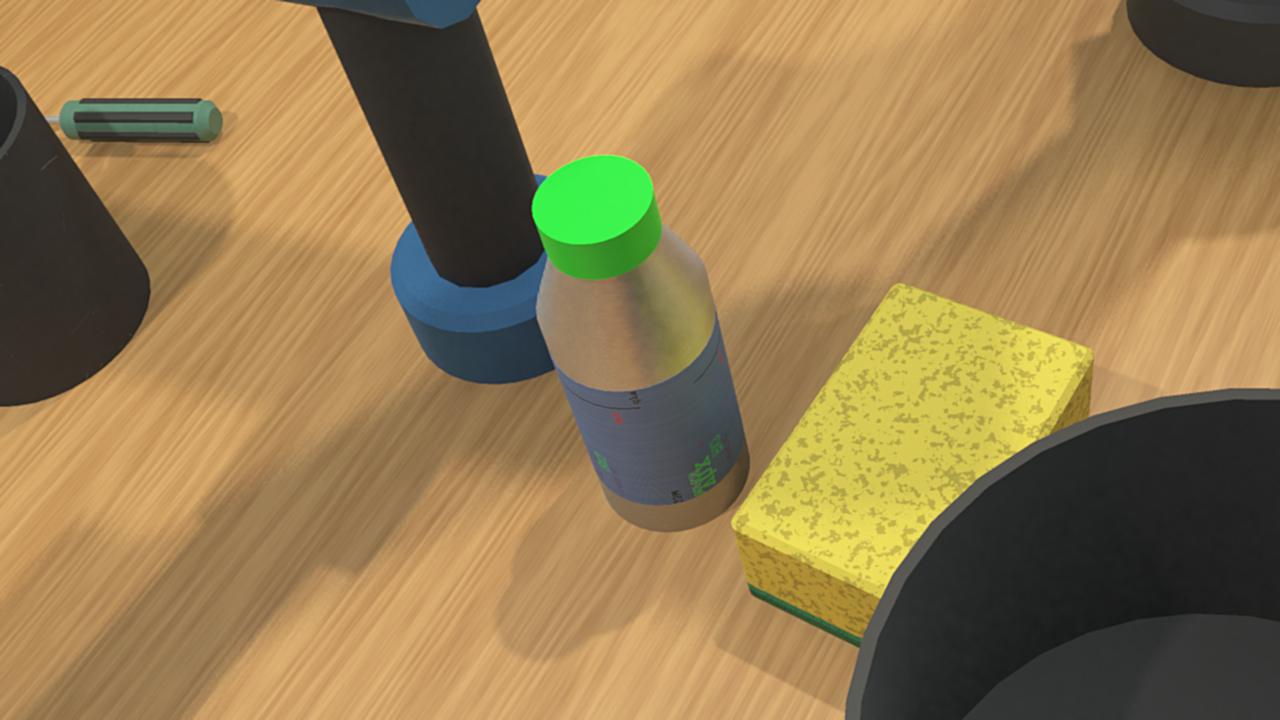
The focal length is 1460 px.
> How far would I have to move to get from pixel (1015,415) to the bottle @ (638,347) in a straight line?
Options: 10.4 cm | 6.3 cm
10.4 cm
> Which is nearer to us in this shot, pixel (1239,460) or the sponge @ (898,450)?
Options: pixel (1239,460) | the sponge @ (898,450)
pixel (1239,460)
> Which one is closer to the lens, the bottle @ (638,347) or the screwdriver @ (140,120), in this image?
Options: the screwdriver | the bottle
the bottle
